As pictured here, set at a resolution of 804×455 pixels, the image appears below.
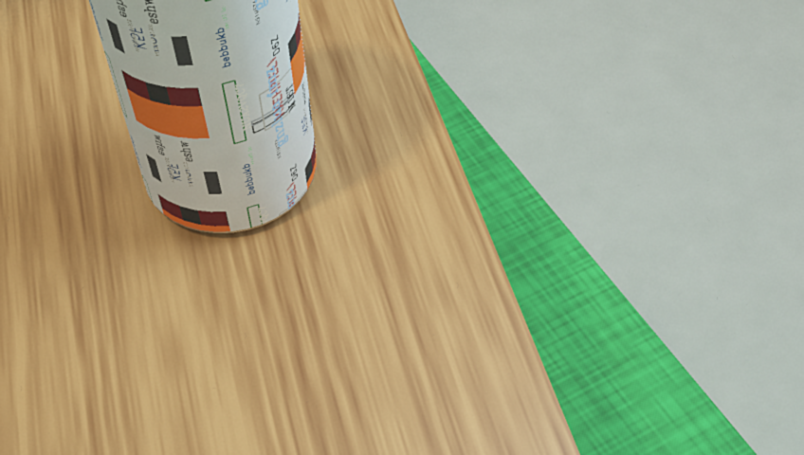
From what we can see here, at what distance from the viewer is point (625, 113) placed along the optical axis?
174.5 cm

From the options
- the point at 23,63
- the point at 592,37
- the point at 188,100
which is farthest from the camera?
the point at 592,37

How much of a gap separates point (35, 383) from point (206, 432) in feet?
0.206

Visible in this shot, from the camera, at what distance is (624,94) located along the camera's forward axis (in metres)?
1.770

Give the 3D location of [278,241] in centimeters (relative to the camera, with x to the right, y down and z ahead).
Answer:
(-4.6, 0.5, 42.3)

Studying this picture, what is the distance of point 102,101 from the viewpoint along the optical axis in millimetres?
470

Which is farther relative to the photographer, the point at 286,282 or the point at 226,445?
the point at 286,282

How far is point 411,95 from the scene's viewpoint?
468 mm

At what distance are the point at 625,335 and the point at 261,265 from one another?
0.265 m

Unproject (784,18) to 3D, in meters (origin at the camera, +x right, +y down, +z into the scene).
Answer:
(0.623, -0.340, 1.870)

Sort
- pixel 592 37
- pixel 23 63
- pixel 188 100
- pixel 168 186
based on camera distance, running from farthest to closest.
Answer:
1. pixel 592 37
2. pixel 23 63
3. pixel 168 186
4. pixel 188 100

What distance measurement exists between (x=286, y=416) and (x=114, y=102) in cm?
16.7

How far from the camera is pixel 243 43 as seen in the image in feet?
1.167

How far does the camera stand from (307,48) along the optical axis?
487mm

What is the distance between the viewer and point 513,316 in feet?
1.311

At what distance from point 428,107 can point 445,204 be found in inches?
2.02

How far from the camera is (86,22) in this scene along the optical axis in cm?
50.1

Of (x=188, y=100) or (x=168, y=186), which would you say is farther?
(x=168, y=186)

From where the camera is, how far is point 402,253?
41.8 cm

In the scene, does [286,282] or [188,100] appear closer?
[188,100]

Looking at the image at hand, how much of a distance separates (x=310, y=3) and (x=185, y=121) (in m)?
0.149

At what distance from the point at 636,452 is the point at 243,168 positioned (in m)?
0.279

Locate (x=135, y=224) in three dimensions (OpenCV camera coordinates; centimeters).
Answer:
(-10.0, -0.1, 43.0)
